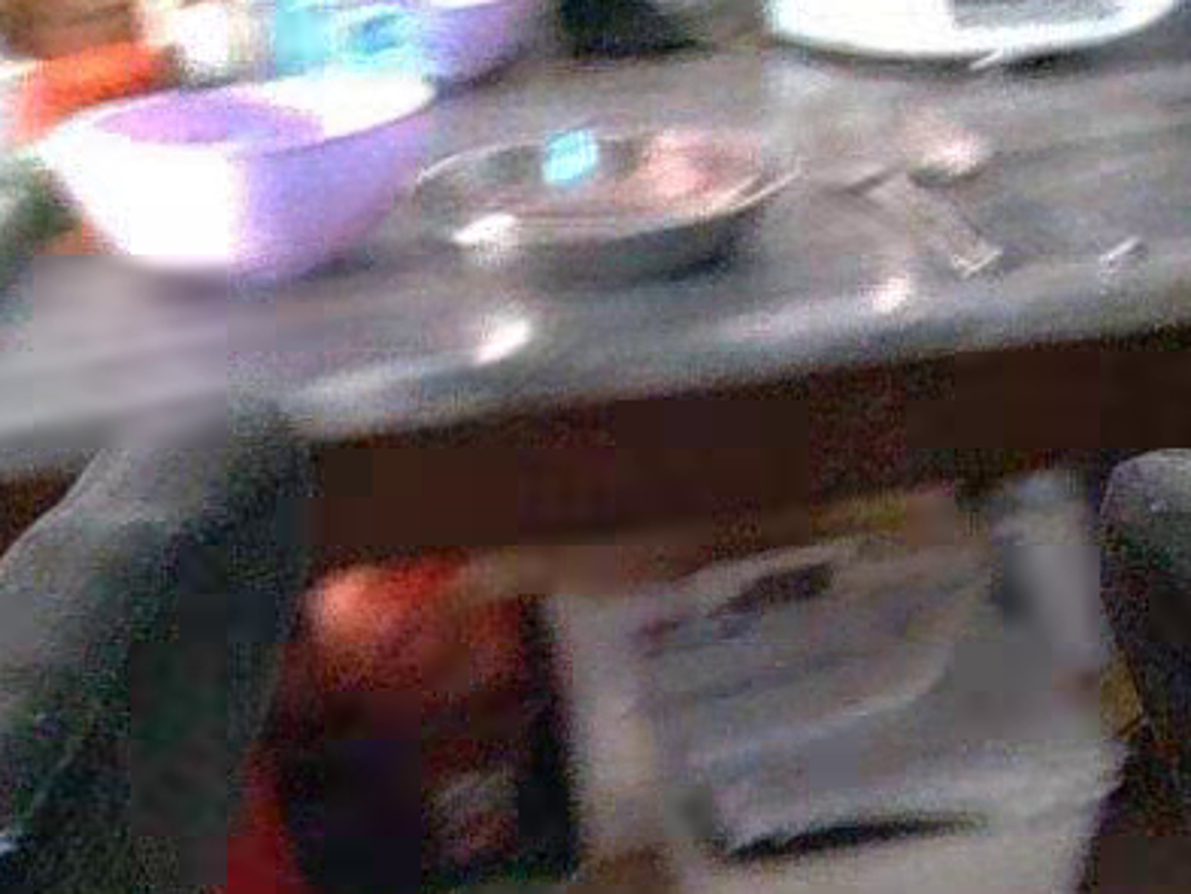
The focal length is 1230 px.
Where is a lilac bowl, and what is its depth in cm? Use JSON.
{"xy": [262, 180], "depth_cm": 46.1}
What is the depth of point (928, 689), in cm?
95.1
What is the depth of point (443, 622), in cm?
105.7
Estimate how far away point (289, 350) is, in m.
0.455
